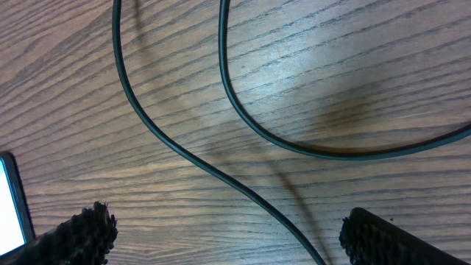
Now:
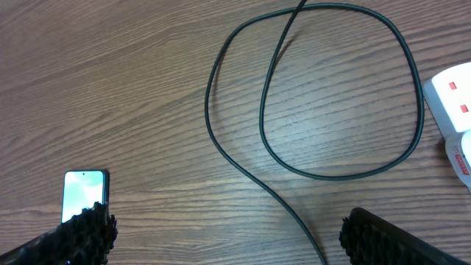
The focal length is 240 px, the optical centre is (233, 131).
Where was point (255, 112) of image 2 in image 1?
[212, 42]
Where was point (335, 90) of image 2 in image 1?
out of view
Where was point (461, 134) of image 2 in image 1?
out of view
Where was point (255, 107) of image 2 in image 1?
[210, 34]
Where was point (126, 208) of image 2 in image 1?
[50, 203]
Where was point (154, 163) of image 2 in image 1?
[70, 139]
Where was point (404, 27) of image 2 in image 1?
out of view
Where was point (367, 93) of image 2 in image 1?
out of view
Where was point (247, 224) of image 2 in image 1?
[216, 225]
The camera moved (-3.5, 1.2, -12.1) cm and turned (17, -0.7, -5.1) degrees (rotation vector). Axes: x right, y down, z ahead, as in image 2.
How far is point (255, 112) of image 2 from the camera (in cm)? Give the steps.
Match in image 1: (212, 42)
Lens distortion: small
Without the rotation = (212, 42) rotated by (-17, 0.7, 5.1) degrees = (221, 116)
Disparity in x = 221 − 255 = -34 px
Pixels from centre = 221 − 233 = -12 px
Depth = (focal length × move right − pixels from centre × move ahead) / disparity = (240 × (-3.5) − (-12) × (-12.1)) / (-34) = (-840 − 145.2) / (-34) = -985.2 / (-34) = 29.0 cm
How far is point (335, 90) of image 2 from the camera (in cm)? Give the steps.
Match in image 1: out of view, so can't triangulate
Depth ≈ 26.3 cm
